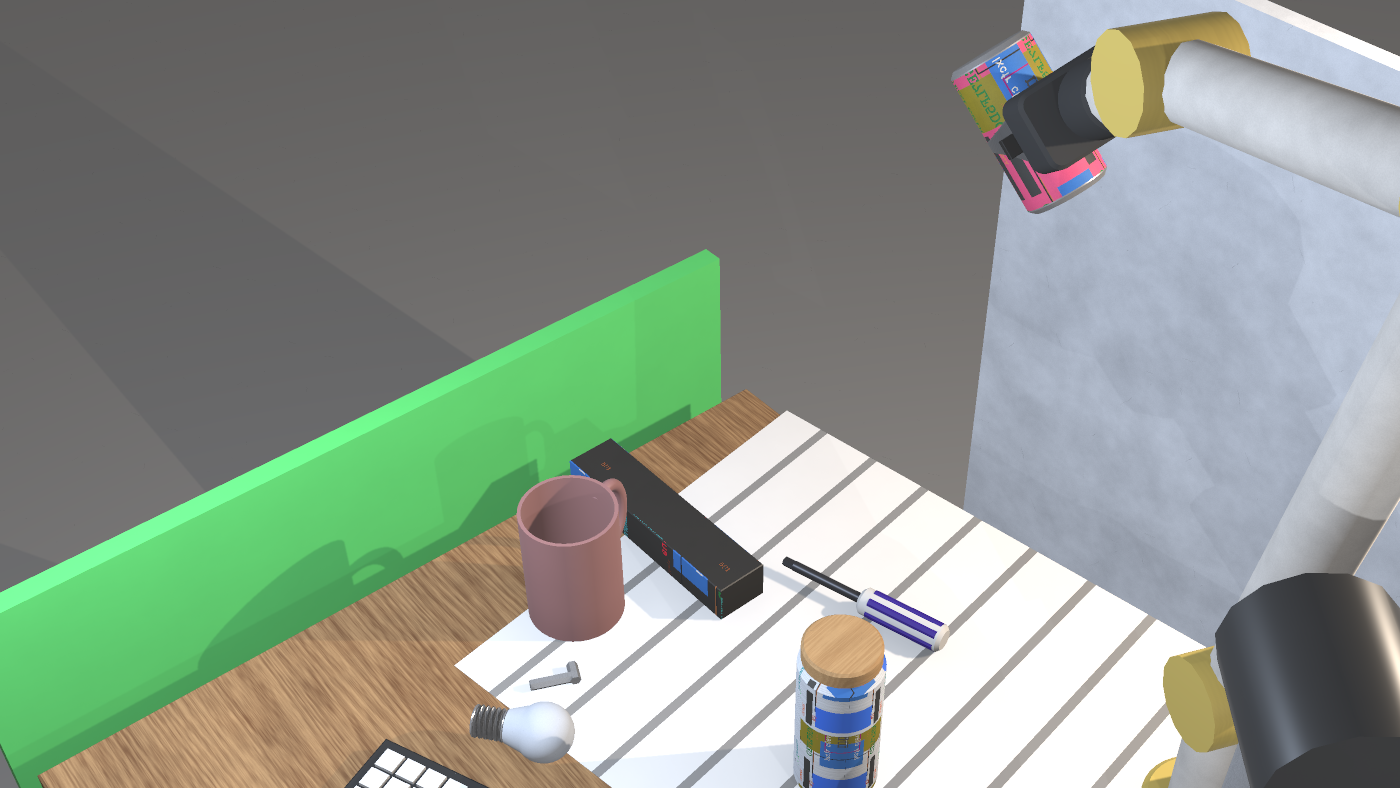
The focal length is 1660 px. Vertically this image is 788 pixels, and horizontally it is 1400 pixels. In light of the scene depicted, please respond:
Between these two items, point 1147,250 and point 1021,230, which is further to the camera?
point 1021,230

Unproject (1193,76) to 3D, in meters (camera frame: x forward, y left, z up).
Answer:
(0.931, -0.277, 0.178)

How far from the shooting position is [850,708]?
113.8 cm

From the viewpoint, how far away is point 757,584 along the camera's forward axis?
1363 mm

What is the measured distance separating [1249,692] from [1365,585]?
0.08 meters

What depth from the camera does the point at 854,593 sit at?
1.35 m

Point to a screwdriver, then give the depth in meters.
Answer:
[884, 610], 1.330 meters

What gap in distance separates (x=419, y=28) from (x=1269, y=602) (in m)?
3.15

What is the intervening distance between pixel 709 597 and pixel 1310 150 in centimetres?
66.1

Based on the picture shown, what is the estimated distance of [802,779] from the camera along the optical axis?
1.21 meters

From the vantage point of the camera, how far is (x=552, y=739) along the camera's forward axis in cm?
122.1

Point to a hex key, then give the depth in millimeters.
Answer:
[558, 678], 1301 millimeters

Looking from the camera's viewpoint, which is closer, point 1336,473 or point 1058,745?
point 1336,473

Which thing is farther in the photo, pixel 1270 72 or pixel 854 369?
pixel 854 369

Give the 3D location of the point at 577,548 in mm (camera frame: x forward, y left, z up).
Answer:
(1272, 94, -118)

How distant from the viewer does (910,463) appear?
256.0 centimetres

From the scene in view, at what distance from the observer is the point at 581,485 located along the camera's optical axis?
1331 mm

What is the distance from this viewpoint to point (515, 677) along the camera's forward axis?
131.2 centimetres

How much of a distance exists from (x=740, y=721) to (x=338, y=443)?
39.5cm
